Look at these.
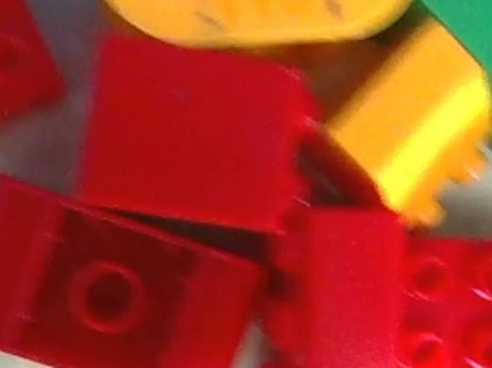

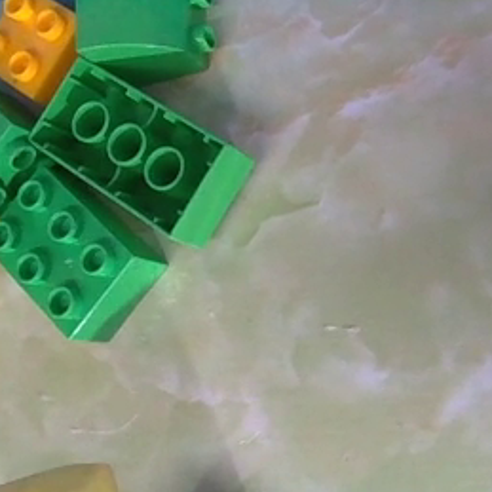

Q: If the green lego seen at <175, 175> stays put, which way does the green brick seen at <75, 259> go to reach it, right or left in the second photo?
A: Right.
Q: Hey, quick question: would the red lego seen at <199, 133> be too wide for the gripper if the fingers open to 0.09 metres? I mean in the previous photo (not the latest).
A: No.
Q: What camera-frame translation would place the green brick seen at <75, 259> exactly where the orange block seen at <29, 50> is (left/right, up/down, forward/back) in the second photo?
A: Left 0.024 metres, then up 0.067 metres, then forward 0.023 metres.
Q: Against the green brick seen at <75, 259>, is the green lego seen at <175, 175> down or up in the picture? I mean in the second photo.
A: Up.
